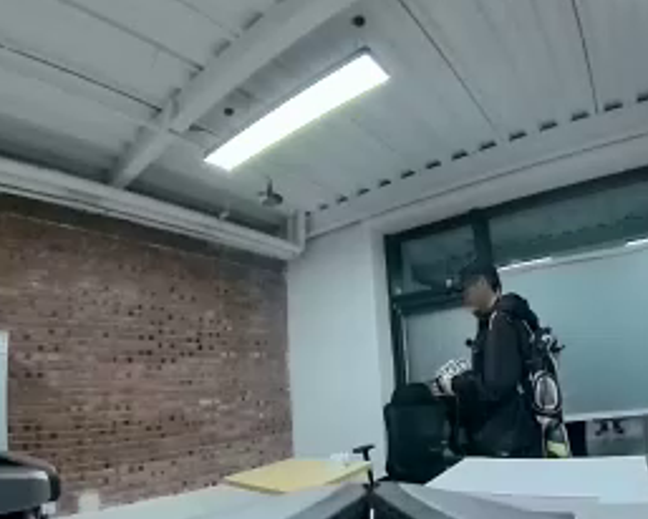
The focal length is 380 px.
So how far away from us is the microwave seen at x=571, y=490 in this picture? 0.55 m
Depth reading at the spot at x=555, y=66? 2.02 m
quick check: the spot at x=240, y=258 or the spot at x=97, y=212 closer to cam? the spot at x=97, y=212
how far is it the spot at x=374, y=263 to the microwave seen at x=571, y=490 3.12 m
Do you think the spot at x=61, y=273 or the spot at x=329, y=205 is closer to the camera? the spot at x=61, y=273
Checking: how far is the spot at x=374, y=263 from my camera right now? 3.64 m
Could you tell me how far apart the spot at x=555, y=66 and the spot at x=510, y=202 really are? 1.38 m
